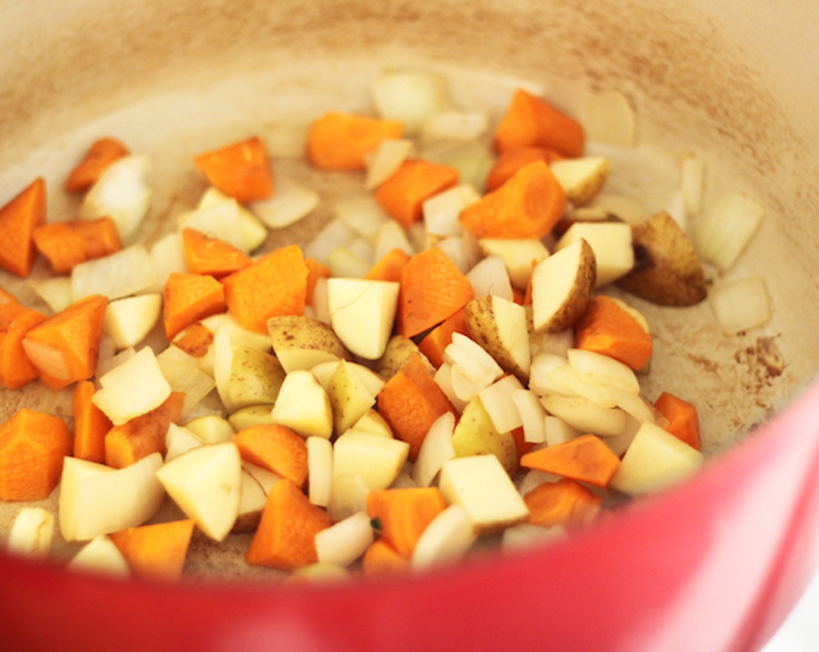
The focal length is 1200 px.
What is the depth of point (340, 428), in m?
0.291
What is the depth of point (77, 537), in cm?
27.4
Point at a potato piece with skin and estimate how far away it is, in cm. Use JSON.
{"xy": [664, 264], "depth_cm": 31.7}
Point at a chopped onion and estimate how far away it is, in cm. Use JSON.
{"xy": [410, 98], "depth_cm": 36.1}
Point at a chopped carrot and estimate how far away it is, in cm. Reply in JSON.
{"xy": [518, 206], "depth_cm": 31.9}
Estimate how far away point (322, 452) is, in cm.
28.2
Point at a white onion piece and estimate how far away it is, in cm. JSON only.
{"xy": [120, 195], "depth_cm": 33.9}
